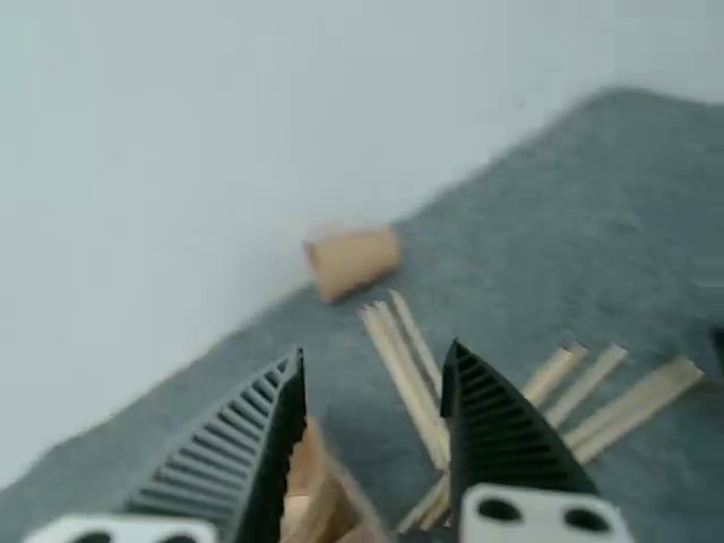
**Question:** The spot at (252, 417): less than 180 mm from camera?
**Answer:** Yes

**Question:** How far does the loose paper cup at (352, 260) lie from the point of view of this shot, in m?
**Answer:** 0.451 m

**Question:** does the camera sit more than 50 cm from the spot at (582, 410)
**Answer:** No

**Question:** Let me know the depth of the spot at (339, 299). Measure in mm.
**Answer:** 439 mm

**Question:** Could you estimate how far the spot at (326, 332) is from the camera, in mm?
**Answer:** 415 mm

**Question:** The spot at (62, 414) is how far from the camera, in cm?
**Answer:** 48.9 cm

